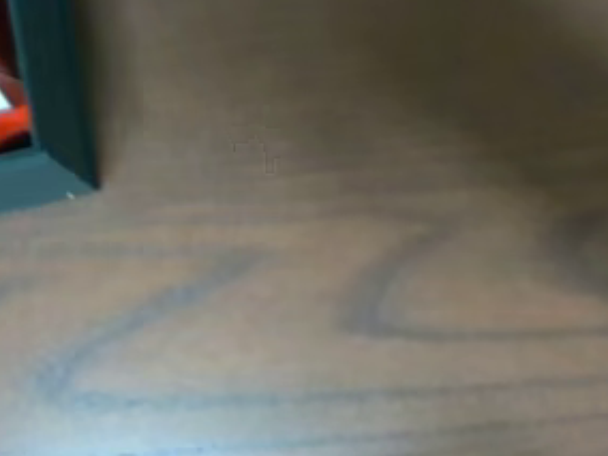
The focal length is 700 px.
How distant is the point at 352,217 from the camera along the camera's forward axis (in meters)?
0.316

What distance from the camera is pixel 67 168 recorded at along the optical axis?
0.851ft

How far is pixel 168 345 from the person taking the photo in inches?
11.96

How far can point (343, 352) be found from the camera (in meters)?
0.308

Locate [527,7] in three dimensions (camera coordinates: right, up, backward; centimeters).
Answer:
(10.7, 10.6, -33.4)

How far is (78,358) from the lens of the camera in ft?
0.986

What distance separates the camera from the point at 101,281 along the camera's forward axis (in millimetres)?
305

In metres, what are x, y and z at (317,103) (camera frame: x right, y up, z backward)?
(0.006, 0.058, -0.322)

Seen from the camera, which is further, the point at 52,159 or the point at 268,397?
the point at 268,397

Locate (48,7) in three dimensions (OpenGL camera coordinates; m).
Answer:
(-0.106, 0.092, -0.281)

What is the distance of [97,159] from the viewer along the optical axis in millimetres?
312

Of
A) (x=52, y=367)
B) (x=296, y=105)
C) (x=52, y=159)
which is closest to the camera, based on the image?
(x=52, y=159)

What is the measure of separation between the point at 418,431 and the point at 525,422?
0.155 feet

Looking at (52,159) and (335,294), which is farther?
(335,294)

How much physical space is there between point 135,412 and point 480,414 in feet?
0.492

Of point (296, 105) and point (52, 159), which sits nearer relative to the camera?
point (52, 159)

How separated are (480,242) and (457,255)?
0.012 m

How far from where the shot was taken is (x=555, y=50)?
1.090 feet

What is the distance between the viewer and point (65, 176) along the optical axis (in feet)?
0.883

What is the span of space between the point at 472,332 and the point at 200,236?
0.128m

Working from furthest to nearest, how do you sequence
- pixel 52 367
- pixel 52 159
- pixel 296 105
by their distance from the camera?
pixel 296 105 > pixel 52 367 > pixel 52 159

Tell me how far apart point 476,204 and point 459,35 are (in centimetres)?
8.1

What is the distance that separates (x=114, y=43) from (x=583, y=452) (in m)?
0.280
